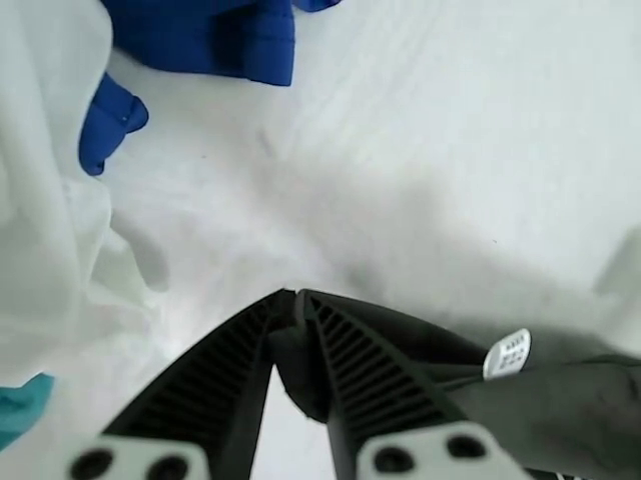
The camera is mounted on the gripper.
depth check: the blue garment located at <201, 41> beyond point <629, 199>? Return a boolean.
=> false
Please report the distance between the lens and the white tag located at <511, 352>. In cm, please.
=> 16 cm
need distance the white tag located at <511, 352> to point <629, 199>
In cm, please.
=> 7 cm
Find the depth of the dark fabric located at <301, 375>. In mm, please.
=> 112 mm
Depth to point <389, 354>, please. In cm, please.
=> 10 cm
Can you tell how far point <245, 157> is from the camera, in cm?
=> 16 cm
